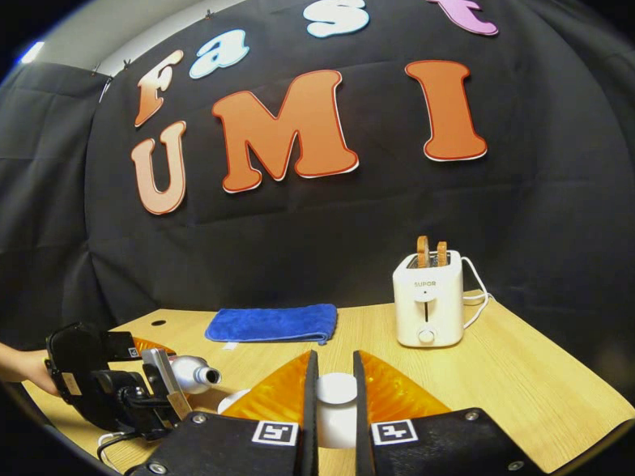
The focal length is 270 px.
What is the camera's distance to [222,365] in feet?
1.50

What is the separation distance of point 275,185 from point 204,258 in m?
0.35

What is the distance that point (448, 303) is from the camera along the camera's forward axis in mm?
381

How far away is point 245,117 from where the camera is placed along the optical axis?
2.060ft

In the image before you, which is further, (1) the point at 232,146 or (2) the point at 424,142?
(1) the point at 232,146

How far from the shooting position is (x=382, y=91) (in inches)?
20.68

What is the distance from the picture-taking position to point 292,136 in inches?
23.95

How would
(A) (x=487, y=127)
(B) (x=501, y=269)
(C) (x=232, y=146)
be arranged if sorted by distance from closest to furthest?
(A) (x=487, y=127) < (B) (x=501, y=269) < (C) (x=232, y=146)

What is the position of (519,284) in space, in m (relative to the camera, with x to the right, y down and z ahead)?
(0.550, 0.145, 0.534)

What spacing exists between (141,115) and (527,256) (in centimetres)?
141.5

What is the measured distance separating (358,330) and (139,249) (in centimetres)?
84.7

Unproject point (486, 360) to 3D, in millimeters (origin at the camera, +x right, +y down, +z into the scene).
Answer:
(276, 232, 312)

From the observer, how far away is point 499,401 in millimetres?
209

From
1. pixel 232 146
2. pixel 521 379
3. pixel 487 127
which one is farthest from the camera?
pixel 232 146

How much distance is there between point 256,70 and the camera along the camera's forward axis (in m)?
0.59

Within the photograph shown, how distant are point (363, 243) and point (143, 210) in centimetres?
77.3

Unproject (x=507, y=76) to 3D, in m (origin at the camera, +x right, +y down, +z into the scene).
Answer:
(0.493, -0.492, 0.401)

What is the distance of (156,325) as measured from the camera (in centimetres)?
70.3

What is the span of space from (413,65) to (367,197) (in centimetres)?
42.5

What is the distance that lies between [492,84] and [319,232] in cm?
65.6

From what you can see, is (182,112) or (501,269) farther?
(182,112)

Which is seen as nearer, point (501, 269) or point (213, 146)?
point (501, 269)

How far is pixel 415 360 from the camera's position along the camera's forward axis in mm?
384
